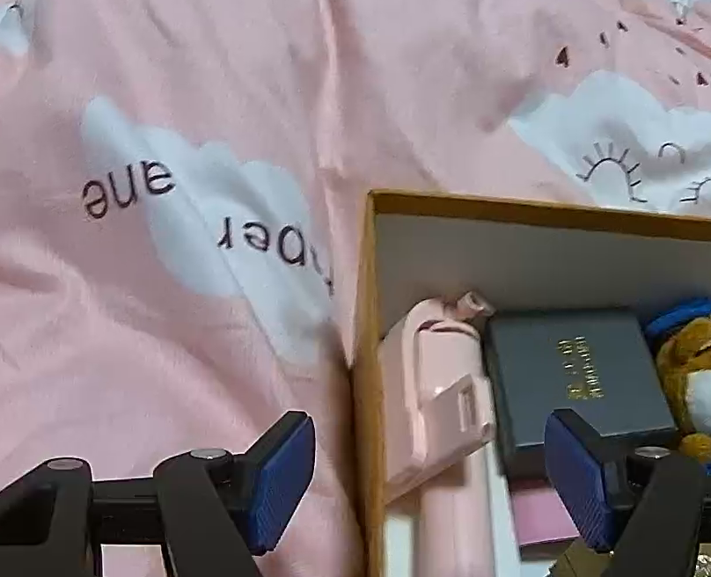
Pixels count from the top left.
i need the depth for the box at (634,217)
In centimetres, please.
26.0 cm
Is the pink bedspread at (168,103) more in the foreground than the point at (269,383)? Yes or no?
No
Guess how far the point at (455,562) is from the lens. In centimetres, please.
21.4 cm
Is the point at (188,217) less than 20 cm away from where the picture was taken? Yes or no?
No
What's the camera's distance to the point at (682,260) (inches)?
10.8 in
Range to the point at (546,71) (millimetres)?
422 mm
